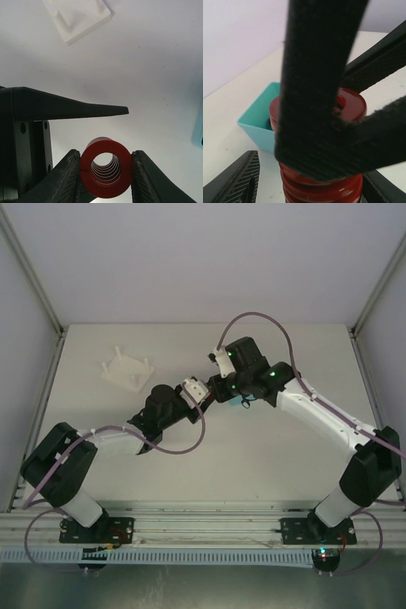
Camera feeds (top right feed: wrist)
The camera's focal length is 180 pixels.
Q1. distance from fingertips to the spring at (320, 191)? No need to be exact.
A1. ~3 cm.

